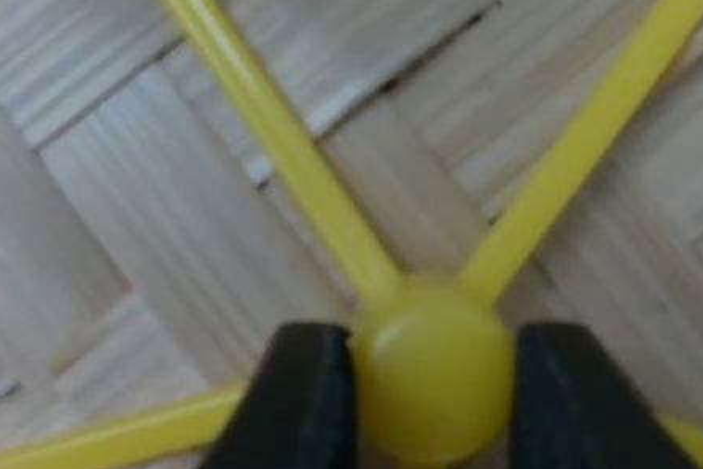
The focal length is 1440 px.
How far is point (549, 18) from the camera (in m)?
0.141
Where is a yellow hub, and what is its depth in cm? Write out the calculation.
Position in the image: (433, 391)
Edges: (424, 275), (446, 465)
Apparent span = sqrt((446 - 424)^2 + (465 - 275)^2) = 191 px
Real span ≈ 1.6 cm
Distance = focal length * real span / apparent span = 1440 * 1.6 / 191 = 12.1 cm
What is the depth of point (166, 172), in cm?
12.9
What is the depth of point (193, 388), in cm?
12.9
